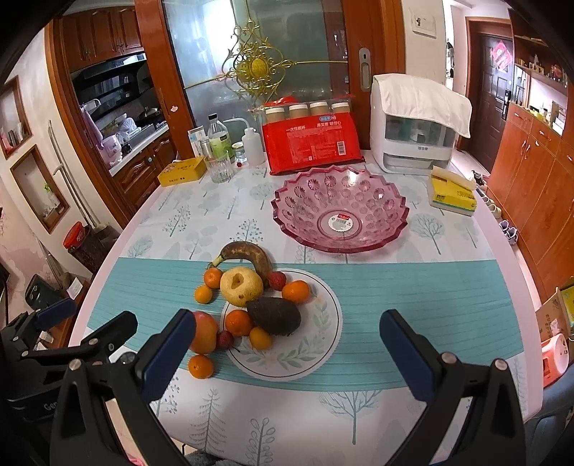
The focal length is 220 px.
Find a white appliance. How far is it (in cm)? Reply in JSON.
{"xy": [417, 117], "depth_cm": 40.9}
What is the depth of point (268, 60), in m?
0.531
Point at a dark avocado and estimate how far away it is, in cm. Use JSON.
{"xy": [278, 316], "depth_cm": 30.4}
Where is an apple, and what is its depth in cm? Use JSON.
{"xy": [240, 285], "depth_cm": 34.5}
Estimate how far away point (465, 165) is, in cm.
180.0
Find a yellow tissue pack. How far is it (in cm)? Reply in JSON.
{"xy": [449, 190], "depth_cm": 43.4}
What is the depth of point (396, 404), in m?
0.226
